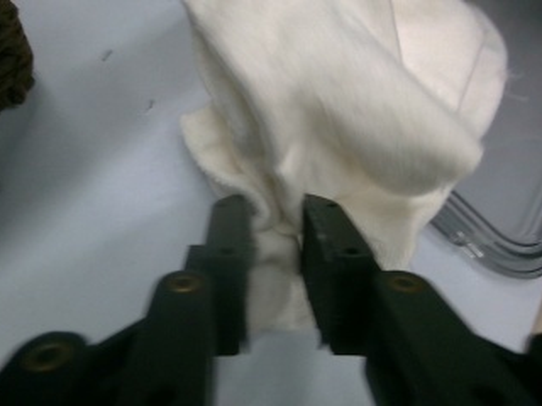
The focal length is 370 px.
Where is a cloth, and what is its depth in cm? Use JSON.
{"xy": [337, 119], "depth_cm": 8.9}
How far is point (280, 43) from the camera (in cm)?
9.0
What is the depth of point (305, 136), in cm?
9.2
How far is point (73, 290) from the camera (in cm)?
9.5
